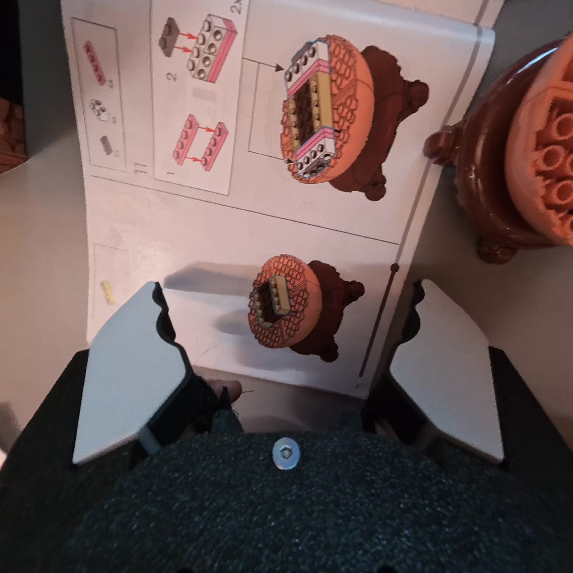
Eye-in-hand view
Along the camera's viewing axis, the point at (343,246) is 13 centimeters out.
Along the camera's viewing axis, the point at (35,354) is 15 centimeters out.
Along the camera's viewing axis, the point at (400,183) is 12 centimeters out.
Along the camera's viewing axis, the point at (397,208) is 13 centimeters out.
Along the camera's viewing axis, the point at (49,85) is 12 centimeters out.
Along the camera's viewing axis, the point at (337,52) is 11 centimeters out.
